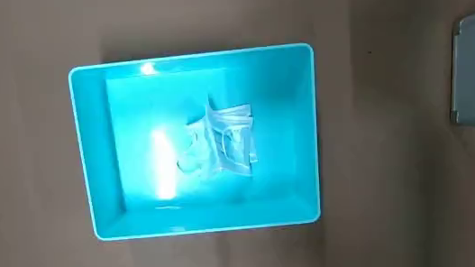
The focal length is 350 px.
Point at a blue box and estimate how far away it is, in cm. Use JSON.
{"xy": [133, 107], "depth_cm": 56.5}
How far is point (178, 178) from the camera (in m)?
0.58
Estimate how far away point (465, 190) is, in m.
0.58
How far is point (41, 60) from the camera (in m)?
0.55
